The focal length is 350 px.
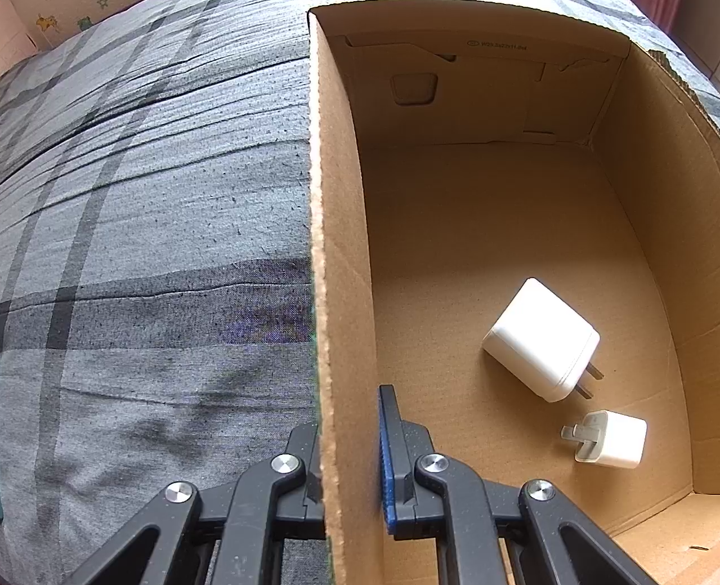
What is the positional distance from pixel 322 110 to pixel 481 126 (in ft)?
0.56

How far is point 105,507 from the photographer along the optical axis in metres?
0.15

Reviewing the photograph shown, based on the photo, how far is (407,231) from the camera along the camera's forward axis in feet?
0.68

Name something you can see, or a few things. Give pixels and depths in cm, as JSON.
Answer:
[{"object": "small white plug", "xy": [612, 439], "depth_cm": 12.4}, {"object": "large white charger", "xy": [542, 340], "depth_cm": 14.7}]

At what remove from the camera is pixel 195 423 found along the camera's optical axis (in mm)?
170

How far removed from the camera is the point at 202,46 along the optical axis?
36.3cm

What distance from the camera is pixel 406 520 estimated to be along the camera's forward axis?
0.07 metres

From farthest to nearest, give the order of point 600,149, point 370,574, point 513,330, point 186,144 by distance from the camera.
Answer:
point 186,144
point 600,149
point 513,330
point 370,574

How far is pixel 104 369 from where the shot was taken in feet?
0.61

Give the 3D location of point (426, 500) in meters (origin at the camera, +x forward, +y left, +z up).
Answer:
(0.070, -0.016, -0.049)

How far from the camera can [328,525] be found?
0.174ft

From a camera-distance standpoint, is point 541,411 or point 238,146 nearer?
point 541,411

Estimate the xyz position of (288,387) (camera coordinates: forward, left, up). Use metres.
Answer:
(0.177, 0.038, -0.051)

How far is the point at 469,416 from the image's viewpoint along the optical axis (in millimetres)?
163

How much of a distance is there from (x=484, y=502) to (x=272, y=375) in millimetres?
139

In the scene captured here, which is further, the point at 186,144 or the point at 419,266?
the point at 186,144

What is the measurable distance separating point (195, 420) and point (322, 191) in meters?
0.15

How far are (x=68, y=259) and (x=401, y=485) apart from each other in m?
0.32
